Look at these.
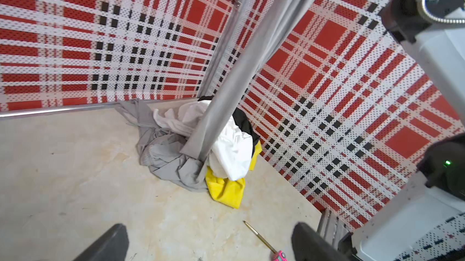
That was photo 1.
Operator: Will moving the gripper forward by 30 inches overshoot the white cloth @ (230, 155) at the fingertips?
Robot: yes
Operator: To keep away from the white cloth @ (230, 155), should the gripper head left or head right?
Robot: left
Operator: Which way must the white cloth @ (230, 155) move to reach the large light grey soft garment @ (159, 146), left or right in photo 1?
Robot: left
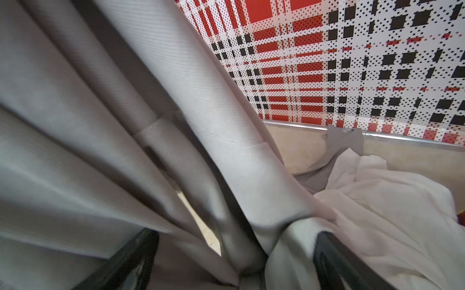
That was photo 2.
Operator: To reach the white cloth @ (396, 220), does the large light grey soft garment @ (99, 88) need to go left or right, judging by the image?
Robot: right
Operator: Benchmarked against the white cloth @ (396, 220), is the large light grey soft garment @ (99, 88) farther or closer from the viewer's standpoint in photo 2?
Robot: closer
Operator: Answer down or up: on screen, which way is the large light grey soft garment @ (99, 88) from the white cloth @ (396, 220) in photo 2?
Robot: up
